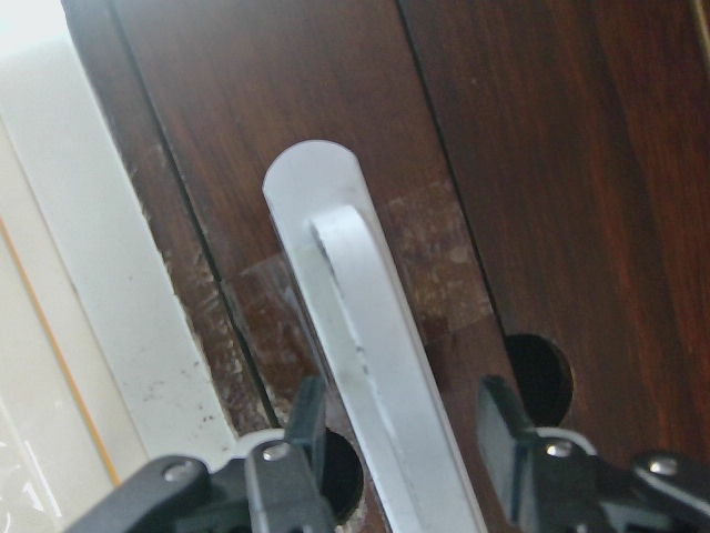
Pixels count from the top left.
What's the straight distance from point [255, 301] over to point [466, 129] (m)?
approx. 0.085 meters
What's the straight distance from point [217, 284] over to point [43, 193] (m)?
approx. 0.057 meters
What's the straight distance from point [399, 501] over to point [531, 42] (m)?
approx. 0.148 meters
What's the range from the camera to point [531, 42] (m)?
approx. 0.164 meters
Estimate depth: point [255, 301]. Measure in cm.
approx. 15.8 centimeters
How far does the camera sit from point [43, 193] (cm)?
approx. 15.2 centimeters
